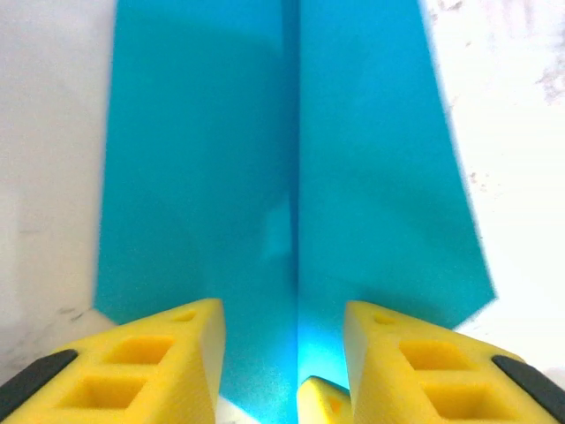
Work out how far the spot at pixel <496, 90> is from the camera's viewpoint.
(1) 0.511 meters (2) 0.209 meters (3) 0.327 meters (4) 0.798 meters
2
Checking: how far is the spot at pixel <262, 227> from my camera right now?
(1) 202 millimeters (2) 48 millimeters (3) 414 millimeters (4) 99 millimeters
4
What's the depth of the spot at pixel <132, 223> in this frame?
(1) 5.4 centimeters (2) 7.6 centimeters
2
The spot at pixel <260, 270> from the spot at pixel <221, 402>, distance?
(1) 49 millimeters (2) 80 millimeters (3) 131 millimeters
1
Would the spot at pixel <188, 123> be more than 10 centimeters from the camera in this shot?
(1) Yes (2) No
2
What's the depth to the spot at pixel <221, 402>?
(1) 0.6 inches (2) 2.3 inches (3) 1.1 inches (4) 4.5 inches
4
